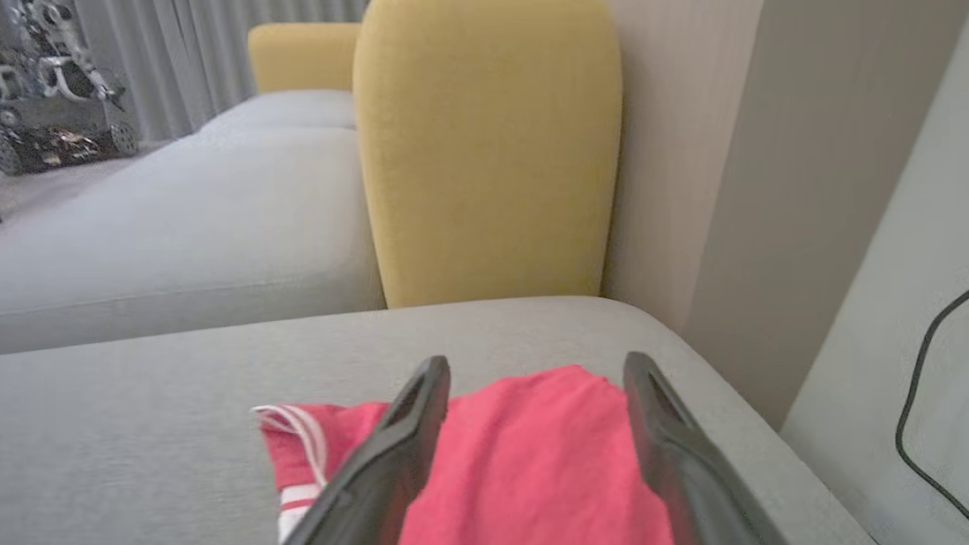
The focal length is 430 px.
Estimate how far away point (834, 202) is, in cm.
47.8
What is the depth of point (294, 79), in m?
2.403
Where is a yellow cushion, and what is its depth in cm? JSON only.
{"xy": [488, 55], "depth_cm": 43.7}
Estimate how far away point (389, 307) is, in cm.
61.6
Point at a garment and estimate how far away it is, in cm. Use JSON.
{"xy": [535, 533], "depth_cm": 19.8}
